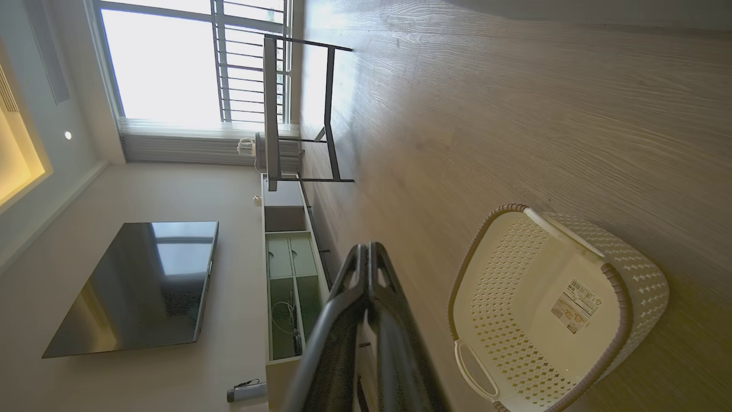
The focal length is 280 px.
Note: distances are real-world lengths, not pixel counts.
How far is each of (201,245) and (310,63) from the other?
2087mm

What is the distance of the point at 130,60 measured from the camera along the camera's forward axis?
9.980 ft

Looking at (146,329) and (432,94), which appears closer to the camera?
(432,94)

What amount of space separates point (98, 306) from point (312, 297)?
121.9 centimetres

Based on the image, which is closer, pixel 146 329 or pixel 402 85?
pixel 402 85

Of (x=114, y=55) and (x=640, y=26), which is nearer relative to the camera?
(x=640, y=26)

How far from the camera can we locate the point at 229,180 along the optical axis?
322.9 centimetres

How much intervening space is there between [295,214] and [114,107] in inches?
102.69

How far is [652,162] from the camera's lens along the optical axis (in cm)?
36.8

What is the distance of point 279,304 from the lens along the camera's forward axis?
5.631ft

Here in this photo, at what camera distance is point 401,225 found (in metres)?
1.075

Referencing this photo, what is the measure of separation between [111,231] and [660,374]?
10.138 feet

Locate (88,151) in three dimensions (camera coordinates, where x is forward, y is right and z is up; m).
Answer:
(2.922, -2.948, 0.581)

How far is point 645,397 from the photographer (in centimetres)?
36.4

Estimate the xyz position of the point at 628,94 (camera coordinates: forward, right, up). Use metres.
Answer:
(0.393, 0.376, 0.160)

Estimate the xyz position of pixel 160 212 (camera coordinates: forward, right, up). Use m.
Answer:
(2.555, -1.858, -0.062)

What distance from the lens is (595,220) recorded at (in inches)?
17.26

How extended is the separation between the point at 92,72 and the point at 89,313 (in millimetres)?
2579

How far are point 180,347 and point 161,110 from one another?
9.862 feet

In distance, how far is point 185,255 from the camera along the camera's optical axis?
6.683 ft

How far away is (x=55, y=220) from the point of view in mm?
2226

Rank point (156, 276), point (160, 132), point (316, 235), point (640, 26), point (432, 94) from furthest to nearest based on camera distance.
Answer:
1. point (160, 132)
2. point (316, 235)
3. point (156, 276)
4. point (432, 94)
5. point (640, 26)

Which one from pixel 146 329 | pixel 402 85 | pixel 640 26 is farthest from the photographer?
pixel 146 329
